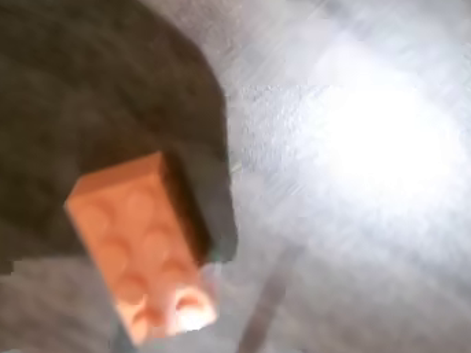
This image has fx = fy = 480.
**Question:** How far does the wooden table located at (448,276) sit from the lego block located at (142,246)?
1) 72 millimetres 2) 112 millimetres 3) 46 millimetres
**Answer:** 1) 72 millimetres

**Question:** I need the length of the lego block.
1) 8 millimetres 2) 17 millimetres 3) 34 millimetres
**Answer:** 3) 34 millimetres

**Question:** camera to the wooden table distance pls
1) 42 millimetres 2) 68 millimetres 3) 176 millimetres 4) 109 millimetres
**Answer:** 4) 109 millimetres

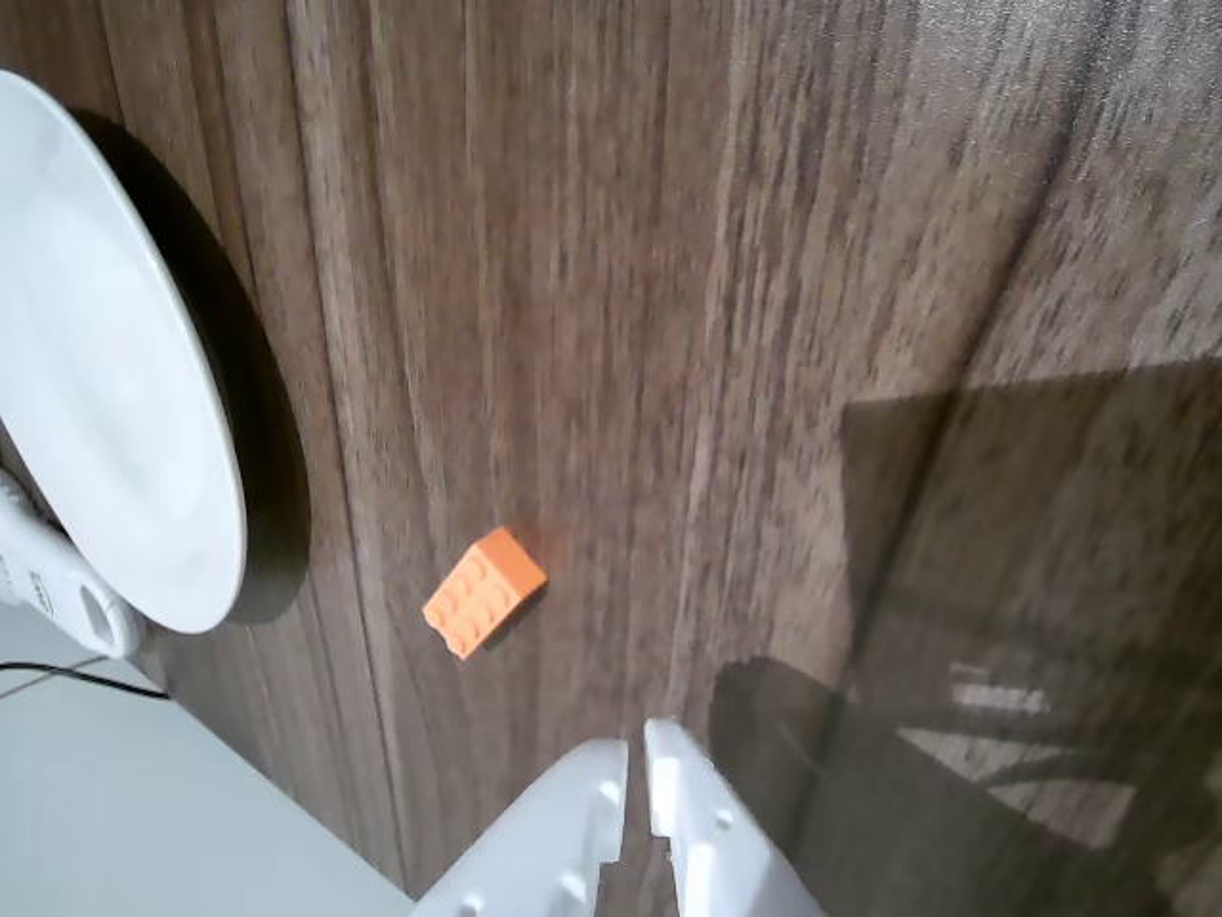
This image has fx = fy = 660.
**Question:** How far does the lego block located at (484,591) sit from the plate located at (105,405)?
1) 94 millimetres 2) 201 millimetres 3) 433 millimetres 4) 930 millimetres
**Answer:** 2) 201 millimetres

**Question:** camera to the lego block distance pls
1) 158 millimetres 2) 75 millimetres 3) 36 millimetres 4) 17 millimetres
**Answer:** 1) 158 millimetres

